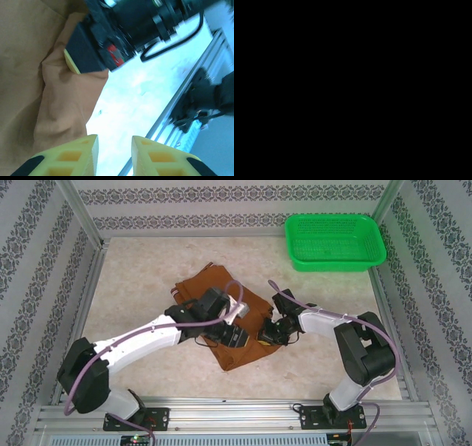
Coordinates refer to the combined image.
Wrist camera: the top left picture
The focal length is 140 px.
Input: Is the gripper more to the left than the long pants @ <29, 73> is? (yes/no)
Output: no
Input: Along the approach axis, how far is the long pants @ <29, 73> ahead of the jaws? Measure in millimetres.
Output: 114
